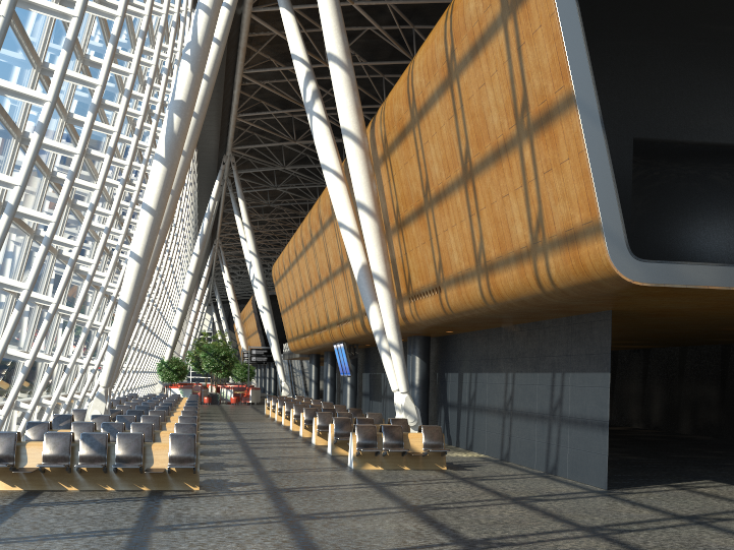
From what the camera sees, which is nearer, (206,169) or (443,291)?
(443,291)

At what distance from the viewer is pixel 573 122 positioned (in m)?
11.6

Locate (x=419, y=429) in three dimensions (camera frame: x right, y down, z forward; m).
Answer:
(1.09, 3.16, 18.18)

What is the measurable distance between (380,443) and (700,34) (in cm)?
989

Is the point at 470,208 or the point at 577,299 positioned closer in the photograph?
the point at 577,299

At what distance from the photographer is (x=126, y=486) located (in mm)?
13470

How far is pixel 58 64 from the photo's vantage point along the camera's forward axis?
11.5 m

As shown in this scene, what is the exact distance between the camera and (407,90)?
722 inches

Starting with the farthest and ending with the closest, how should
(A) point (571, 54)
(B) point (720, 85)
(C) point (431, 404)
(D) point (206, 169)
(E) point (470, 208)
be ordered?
(D) point (206, 169) > (C) point (431, 404) > (B) point (720, 85) > (E) point (470, 208) > (A) point (571, 54)

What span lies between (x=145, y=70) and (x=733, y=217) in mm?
15585

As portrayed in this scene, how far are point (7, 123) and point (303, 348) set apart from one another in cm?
3214

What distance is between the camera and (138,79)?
24.8 metres

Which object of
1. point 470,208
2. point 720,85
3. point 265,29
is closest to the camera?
point 470,208

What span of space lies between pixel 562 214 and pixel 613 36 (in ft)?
22.3

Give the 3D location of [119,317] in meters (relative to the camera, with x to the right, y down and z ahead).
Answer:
(-5.78, 1.00, 20.88)

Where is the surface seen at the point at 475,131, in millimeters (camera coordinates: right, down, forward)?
(1754, -2285, 15015)

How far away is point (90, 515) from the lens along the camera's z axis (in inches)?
430

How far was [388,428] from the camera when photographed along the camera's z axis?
698 inches

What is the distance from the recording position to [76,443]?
1364 cm

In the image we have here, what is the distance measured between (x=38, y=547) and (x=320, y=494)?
5.35 meters

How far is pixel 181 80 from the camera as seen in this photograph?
2054 centimetres

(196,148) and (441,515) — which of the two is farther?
(196,148)

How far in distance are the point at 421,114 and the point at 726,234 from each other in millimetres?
7919
